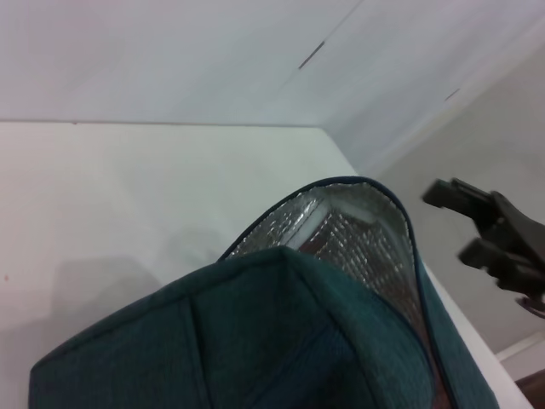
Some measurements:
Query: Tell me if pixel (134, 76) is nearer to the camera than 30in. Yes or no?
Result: yes
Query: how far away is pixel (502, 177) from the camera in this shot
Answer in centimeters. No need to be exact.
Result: 146cm
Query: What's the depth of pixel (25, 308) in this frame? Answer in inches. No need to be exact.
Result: 13in
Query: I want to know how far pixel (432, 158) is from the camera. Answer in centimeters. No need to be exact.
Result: 152cm
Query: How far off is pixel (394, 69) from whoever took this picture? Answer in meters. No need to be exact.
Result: 0.81m
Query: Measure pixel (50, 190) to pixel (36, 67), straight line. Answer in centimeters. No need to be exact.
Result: 9cm
